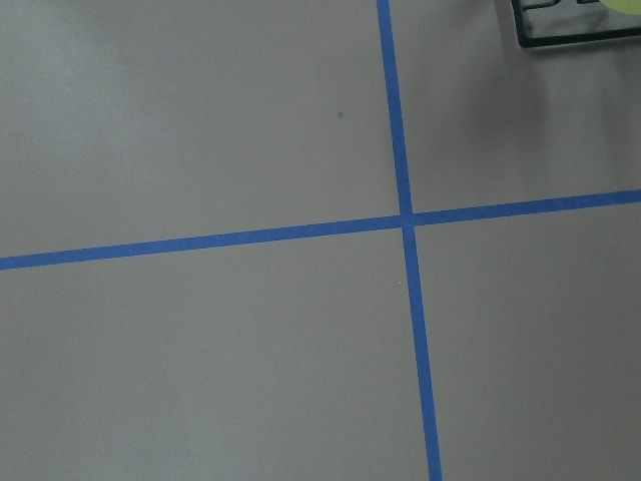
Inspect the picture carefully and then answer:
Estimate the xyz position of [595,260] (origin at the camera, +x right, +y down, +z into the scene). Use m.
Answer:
(0.215, 0.014, 0.363)

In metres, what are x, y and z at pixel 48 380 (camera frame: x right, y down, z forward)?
(-0.225, 0.114, 0.384)

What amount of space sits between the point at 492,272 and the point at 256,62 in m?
0.255

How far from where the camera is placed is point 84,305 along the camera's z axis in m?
0.384

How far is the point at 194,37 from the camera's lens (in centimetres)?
38.6

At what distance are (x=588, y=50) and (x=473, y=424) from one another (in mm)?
309

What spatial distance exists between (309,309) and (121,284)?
0.514ft

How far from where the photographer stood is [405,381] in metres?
0.368

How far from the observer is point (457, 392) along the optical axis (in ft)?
1.200

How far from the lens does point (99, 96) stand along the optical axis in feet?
1.276

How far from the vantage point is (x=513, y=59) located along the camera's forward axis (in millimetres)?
370

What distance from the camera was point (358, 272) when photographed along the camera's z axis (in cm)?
37.3

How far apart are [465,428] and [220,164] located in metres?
0.287

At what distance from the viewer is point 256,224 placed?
0.379 m

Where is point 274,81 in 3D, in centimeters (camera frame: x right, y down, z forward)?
(-3.7, -13.2, 38.1)

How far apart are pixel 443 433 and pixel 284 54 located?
330 millimetres

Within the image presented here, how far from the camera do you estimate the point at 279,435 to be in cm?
37.3

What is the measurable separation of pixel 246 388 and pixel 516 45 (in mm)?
349
